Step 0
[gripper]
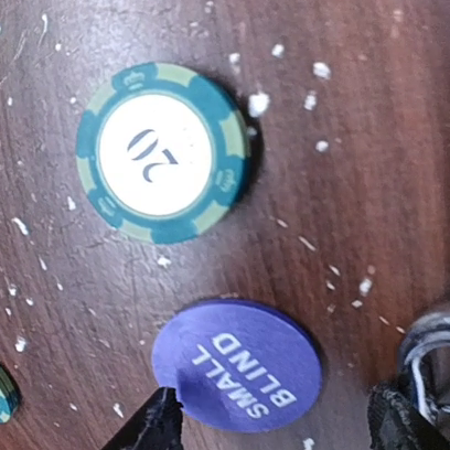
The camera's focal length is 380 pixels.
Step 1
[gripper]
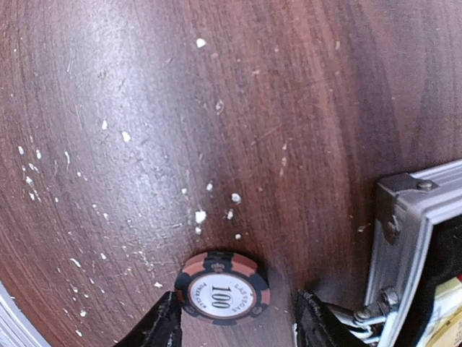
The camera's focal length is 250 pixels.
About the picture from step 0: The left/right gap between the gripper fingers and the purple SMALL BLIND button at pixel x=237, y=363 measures 1 cm to the left.
